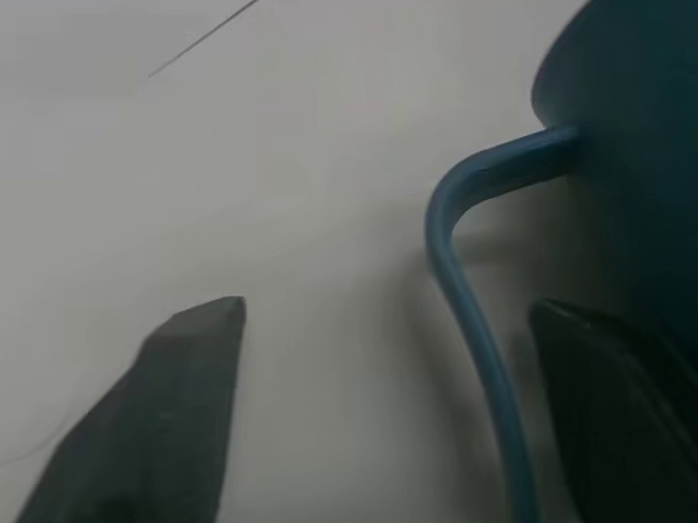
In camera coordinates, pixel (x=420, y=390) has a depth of 10.4 centimeters.
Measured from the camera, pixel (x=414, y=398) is 10.4 centimeters away.
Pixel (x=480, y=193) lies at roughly 9.7 centimeters from the camera.
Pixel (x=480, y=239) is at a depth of 11.1 centimeters.
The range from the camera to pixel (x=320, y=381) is 10.5 centimeters.
